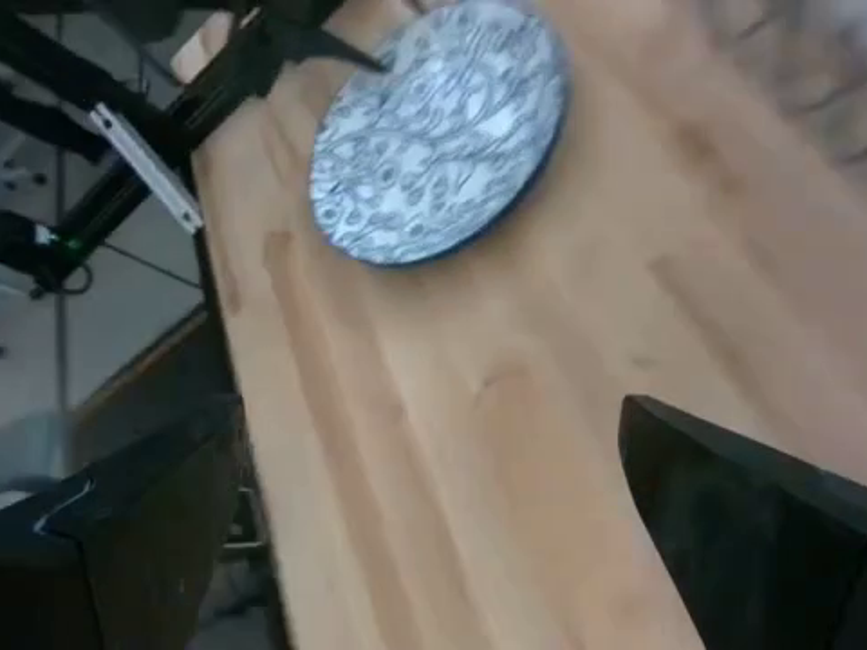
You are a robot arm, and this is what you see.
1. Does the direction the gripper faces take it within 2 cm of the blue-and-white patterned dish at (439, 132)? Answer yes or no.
no
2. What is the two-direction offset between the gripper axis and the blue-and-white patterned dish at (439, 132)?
2.0 cm to the right / 3.4 cm up
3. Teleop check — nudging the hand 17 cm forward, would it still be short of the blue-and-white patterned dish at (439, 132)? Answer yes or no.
yes
